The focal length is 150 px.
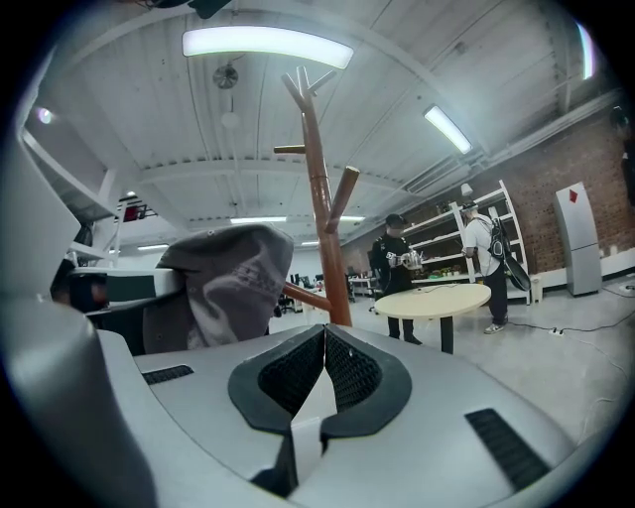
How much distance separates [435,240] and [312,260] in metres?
3.73

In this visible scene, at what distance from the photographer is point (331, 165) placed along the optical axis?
7.462 feet

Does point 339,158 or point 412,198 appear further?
point 412,198

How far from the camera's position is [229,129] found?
1075 millimetres

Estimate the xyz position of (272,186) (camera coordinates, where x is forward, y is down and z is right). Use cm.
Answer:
(255.8, -125.3, -94.4)

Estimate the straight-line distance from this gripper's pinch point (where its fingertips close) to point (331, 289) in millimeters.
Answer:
92

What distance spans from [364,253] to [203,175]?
5.00 metres

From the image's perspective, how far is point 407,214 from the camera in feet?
12.13

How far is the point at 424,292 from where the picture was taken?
49.03 inches

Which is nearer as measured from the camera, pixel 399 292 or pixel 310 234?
pixel 399 292

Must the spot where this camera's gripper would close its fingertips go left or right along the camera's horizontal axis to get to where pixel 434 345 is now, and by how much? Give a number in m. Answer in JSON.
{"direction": "right", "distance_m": 1.285}

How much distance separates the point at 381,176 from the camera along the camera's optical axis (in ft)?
8.83

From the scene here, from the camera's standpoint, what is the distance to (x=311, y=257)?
5.19 meters

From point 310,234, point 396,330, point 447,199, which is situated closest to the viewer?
point 396,330

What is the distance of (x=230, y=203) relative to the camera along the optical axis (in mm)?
2816

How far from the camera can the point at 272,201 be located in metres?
3.12

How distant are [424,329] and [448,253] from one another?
175.2 centimetres

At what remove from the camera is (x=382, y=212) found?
170.80 inches

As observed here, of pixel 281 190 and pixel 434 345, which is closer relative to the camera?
pixel 434 345

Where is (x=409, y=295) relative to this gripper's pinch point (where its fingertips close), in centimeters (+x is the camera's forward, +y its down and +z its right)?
(118.1, 34.9, 83.2)

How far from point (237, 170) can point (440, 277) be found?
406.1 cm

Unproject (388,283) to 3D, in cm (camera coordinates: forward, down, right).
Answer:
(159.2, 34.0, 73.9)

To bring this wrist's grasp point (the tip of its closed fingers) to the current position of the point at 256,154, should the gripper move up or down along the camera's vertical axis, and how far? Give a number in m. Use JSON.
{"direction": "up", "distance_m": 1.439}

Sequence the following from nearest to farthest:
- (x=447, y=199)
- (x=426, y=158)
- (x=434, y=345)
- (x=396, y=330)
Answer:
(x=434, y=345)
(x=396, y=330)
(x=426, y=158)
(x=447, y=199)

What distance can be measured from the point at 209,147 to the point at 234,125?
71.4 cm

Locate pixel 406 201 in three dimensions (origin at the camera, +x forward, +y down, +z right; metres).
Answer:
(3.695, -1.422, 2.297)

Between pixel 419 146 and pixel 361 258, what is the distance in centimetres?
409.5
